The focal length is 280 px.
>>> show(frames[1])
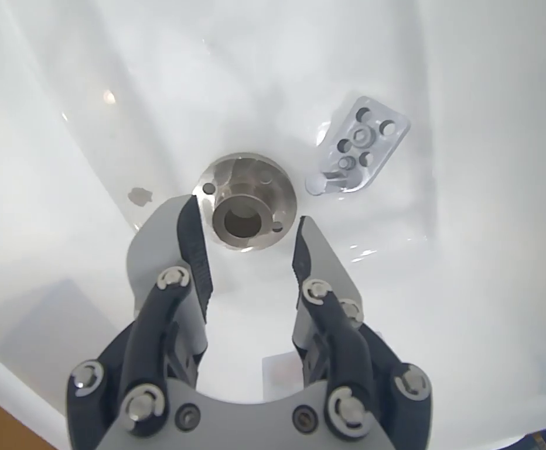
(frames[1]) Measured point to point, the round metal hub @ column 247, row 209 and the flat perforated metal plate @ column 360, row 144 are 6.5 cm apart.
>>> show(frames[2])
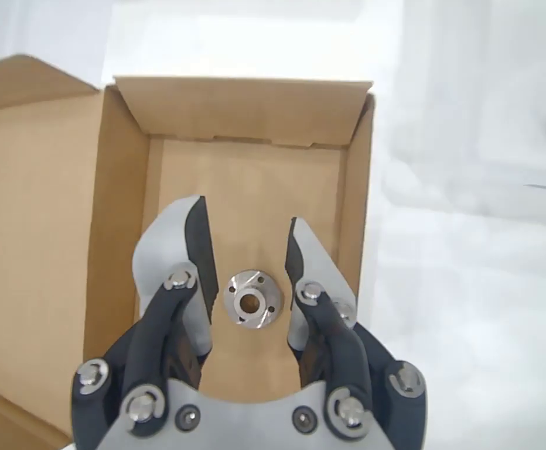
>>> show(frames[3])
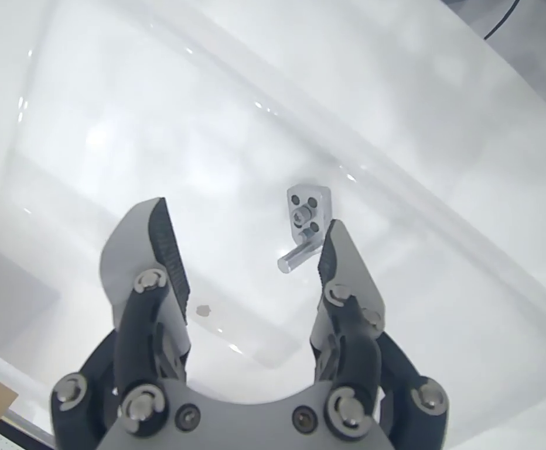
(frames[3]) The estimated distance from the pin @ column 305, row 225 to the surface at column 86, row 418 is 13.9 cm.
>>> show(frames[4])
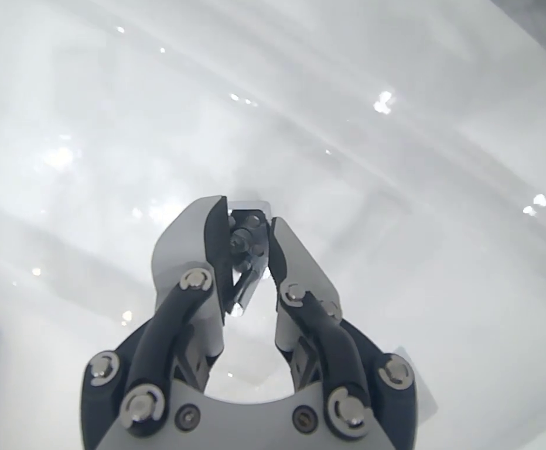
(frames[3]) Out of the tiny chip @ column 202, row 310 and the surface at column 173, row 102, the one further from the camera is the tiny chip @ column 202, row 310.
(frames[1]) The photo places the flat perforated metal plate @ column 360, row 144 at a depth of 14.5 cm.
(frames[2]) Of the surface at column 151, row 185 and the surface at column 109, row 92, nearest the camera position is the surface at column 109, row 92.
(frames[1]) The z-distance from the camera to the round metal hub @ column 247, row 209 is 13.2 cm.
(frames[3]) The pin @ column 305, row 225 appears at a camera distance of 17.4 cm.
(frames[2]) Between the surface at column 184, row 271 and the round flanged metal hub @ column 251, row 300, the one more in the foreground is the surface at column 184, row 271.
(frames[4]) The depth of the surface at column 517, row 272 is 17.8 cm.
